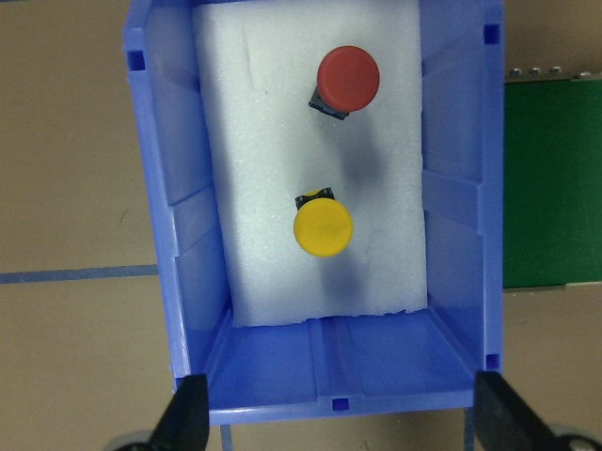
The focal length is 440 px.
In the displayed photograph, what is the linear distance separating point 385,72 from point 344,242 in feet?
0.48

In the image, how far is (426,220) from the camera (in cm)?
35.4

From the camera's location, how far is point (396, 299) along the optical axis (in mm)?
370

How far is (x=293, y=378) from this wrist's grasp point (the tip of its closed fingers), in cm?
14.6

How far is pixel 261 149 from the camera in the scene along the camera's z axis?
343 millimetres

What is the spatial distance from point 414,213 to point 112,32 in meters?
0.29

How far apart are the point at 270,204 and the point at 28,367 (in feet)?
0.93

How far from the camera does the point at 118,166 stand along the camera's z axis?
0.37 metres

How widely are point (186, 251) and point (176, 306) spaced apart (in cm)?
3.6

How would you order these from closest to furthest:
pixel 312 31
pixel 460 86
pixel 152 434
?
1. pixel 152 434
2. pixel 460 86
3. pixel 312 31

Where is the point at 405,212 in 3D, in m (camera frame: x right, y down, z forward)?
(0.083, -0.012, 0.355)

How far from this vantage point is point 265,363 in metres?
0.32

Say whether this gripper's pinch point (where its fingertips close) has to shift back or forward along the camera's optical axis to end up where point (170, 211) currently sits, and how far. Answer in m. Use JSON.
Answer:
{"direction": "forward", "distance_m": 0.088}

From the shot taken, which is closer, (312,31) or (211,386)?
(211,386)

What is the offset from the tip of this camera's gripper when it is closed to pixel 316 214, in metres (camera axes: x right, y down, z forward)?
(-0.004, -0.065, 0.118)

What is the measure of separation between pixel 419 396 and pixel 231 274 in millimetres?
174

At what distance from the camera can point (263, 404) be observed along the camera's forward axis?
27.2 centimetres

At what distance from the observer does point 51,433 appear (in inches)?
16.60

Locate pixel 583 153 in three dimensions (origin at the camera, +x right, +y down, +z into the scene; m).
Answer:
(0.200, -0.053, 0.311)

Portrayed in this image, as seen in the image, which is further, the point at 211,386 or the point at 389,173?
the point at 389,173

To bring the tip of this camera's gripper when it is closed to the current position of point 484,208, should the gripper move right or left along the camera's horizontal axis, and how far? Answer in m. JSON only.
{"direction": "right", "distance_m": 0.091}

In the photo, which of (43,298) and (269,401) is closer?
(269,401)

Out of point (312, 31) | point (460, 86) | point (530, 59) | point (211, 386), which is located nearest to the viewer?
point (460, 86)

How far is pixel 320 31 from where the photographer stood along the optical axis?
330 millimetres

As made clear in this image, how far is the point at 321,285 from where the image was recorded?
36.6 centimetres

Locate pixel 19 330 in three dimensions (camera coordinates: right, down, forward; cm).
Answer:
(-26.2, 9.5, 40.1)

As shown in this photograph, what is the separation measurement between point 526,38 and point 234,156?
0.856ft
